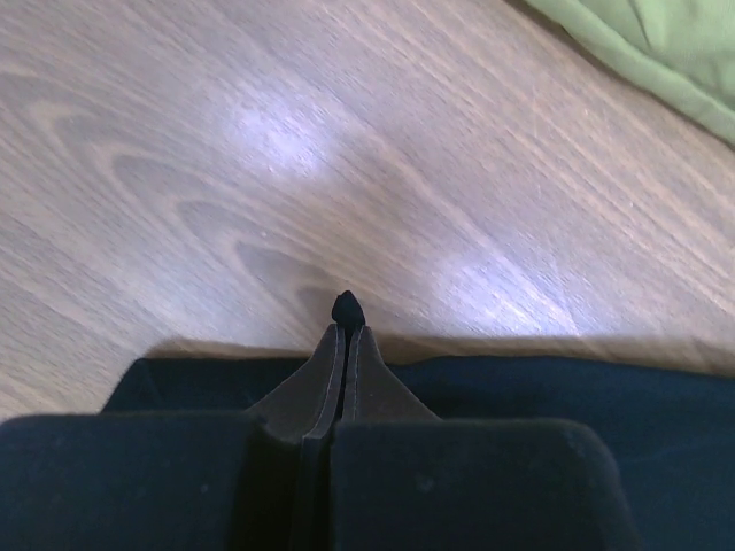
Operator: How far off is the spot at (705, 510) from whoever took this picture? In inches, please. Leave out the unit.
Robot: 7.7
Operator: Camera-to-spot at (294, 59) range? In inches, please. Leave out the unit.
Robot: 5.9
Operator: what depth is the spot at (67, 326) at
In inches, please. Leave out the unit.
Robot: 6.4
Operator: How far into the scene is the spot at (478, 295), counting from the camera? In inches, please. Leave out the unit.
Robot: 6.7
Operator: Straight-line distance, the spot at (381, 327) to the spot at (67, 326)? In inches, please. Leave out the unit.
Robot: 4.5
